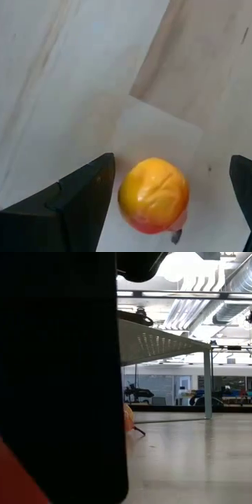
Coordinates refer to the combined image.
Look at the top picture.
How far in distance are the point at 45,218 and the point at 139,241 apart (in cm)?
7.5

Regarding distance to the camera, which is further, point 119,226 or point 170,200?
point 119,226

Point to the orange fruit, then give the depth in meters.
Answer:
[154, 194], 0.088 meters

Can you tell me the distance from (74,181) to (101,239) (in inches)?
1.99

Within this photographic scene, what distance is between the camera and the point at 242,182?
0.088 meters

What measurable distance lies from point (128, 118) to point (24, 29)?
5.8cm

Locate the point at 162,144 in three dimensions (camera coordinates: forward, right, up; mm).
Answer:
(110, 18, -9)

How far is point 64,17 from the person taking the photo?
0.101m

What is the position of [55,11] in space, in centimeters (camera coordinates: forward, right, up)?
(10.1, -3.0, 4.9)

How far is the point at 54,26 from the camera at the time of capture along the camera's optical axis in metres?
0.101

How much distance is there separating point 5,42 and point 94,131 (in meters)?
0.052

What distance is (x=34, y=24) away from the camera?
0.100 m

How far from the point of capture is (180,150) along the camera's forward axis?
0.111 metres

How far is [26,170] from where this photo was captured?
0.344ft

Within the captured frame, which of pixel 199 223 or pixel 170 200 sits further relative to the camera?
pixel 199 223

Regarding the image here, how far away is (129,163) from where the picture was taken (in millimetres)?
109

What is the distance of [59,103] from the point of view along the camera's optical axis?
104 mm
